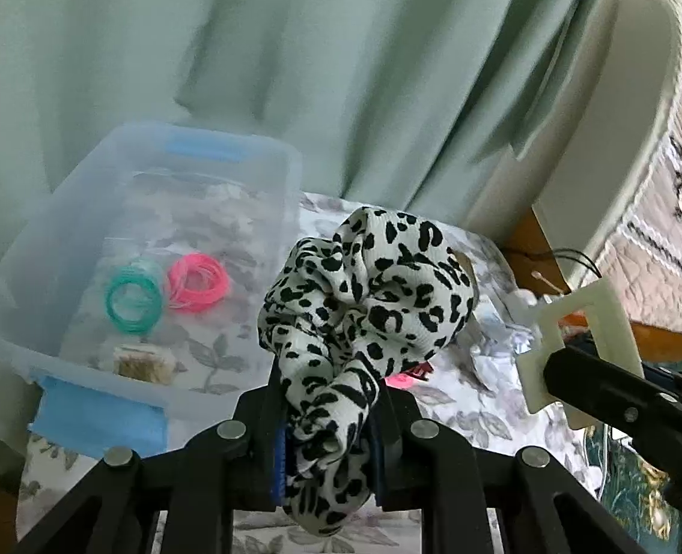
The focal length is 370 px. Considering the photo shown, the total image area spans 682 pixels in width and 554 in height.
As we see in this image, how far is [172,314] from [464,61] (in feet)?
1.568

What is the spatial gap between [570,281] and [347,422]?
53.9 centimetres

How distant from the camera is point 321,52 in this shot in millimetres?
409

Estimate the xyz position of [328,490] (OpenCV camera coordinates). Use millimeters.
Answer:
(-3, 56, 85)

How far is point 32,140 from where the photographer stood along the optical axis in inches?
10.91

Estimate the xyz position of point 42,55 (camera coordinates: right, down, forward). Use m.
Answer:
(-0.325, -0.241, 0.249)

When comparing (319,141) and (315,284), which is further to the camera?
(319,141)

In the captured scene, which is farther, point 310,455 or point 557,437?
point 557,437

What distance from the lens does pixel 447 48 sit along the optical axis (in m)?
0.393

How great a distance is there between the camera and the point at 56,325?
278 millimetres

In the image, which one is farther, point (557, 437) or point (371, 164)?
point (371, 164)

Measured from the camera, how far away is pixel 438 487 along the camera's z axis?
2.43 inches

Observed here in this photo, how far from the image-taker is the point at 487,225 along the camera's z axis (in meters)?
0.664

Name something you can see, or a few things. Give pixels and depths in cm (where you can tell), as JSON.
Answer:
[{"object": "clear plastic bin", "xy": [23, 333]}, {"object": "leopard-print scrunchie", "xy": [365, 300], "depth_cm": 11.0}, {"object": "clip", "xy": [587, 333]}]

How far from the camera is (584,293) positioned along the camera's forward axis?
0.176 m

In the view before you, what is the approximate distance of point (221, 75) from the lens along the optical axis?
0.417 meters

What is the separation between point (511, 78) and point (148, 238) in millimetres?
548

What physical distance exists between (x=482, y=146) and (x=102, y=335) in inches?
22.98
